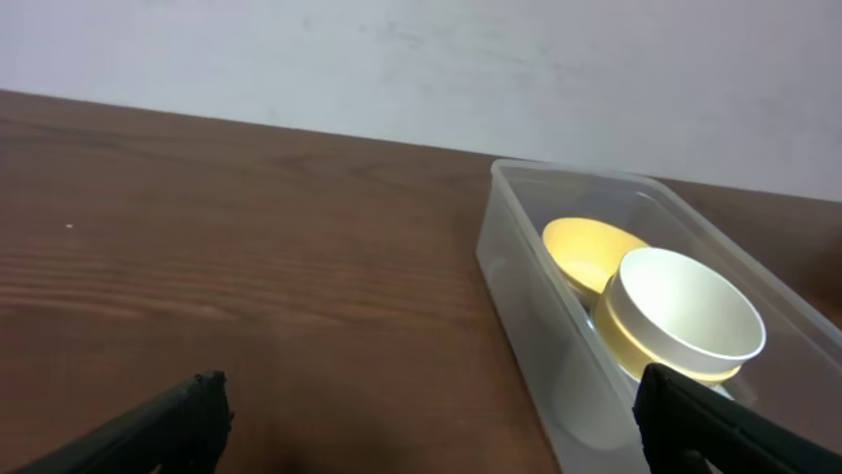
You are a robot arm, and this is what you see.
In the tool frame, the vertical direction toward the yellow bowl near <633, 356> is down.
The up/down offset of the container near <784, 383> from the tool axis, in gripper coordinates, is 6.0 inches down.
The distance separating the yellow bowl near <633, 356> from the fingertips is 6.3 inches.
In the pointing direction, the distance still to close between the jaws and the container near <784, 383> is 6.0 inches.
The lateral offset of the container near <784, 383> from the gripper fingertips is 10.1 inches right.
